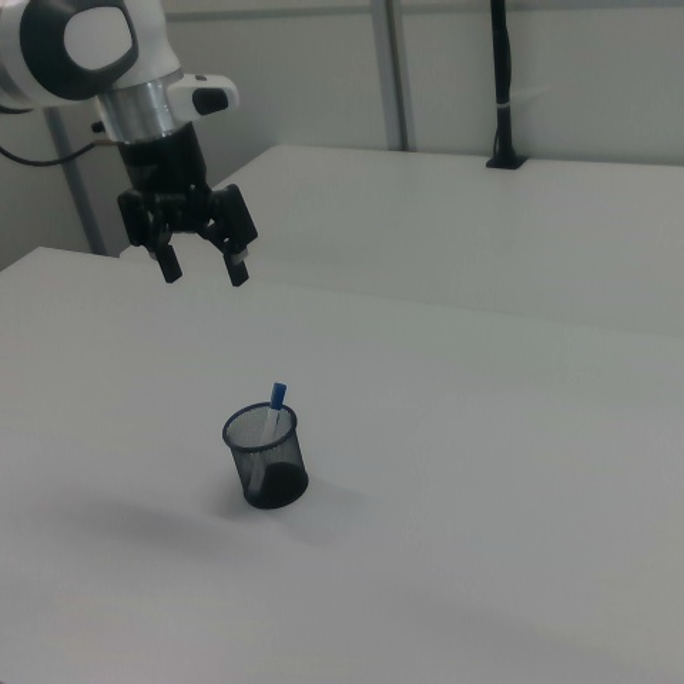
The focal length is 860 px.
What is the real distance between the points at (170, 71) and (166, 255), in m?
0.21
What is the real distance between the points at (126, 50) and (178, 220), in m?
0.19
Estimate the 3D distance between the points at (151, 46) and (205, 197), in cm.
14.7
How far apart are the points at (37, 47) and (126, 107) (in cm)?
11.7
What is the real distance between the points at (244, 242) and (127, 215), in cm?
14.3
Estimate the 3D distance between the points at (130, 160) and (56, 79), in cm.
14.0
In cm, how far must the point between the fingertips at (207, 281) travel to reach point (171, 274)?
4.5
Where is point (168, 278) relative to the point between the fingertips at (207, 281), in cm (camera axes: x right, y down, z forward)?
-4.4, -0.4, 1.1
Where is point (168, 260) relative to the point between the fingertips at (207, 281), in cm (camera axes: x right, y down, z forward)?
-4.3, -2.4, 0.9
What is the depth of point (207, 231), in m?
0.86
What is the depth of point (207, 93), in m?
0.81
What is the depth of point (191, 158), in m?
0.83
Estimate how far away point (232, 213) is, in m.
0.84
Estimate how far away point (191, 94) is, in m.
0.80
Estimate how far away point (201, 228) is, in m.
0.86
